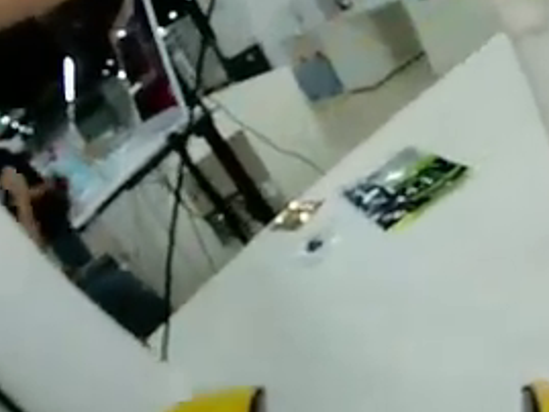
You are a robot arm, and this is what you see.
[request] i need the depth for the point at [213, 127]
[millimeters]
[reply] Approximately 870 millimeters
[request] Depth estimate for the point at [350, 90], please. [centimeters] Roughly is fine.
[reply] Approximately 405 centimeters
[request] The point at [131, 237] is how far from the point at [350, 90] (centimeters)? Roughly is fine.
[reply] Approximately 295 centimeters
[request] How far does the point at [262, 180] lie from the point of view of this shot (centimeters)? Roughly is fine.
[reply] Approximately 222 centimeters
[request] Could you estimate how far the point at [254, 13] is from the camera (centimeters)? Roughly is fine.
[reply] Approximately 442 centimeters
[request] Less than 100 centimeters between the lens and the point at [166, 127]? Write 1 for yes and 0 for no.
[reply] 1
